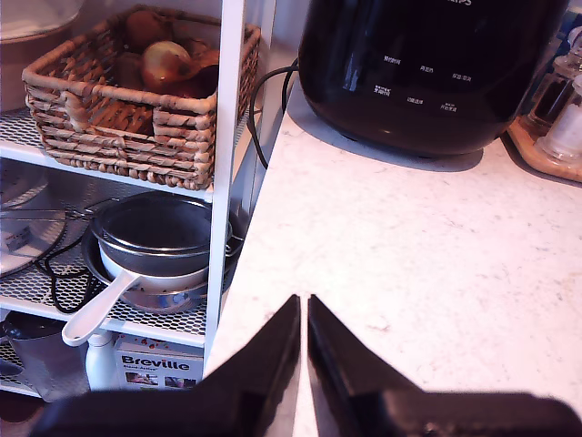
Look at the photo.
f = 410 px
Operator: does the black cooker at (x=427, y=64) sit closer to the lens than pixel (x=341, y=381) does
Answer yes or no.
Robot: no
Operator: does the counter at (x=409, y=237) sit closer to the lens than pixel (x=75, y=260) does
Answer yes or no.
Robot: yes
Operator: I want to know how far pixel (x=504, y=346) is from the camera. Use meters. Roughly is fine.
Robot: around 0.27 meters
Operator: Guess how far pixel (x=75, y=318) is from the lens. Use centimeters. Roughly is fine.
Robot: around 53 centimeters
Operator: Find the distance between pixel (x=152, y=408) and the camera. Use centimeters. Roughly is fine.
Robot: around 5 centimeters
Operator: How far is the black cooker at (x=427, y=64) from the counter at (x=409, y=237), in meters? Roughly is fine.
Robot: around 0.15 meters
